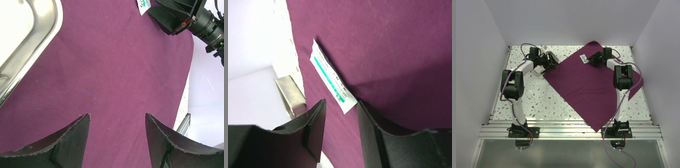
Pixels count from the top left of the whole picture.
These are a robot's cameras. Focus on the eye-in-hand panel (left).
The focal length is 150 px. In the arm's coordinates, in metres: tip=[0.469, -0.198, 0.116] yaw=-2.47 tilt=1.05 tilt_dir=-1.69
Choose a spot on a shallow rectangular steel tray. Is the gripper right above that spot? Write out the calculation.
Shallow rectangular steel tray: pixel (50, 34)
Spot straight below the gripper: (63, 99)
Offset right in the image ≈ -0.032 m
Offset up in the image ≈ 0.077 m
Image right, in the arm's axes = (cos(yaw), sin(yaw)) = (cos(-2.47), sin(-2.47)) = (-0.783, -0.622)
Image up, in the arm's axes = (-sin(yaw), cos(yaw)) = (0.622, -0.783)
Move = offset right × image right + offset up × image up = -0.032 × (-0.783, -0.622) + 0.077 × (0.622, -0.783) = (0.073, -0.040) m
New position = tip + move = (0.469, -0.198) + (0.073, -0.040) = (0.542, -0.238) m
Length of the move = √(0.073² + (-0.040)²) = 0.083 m
Lined up (within 0.02 m)? 0.083 ≥ 0.02, so no
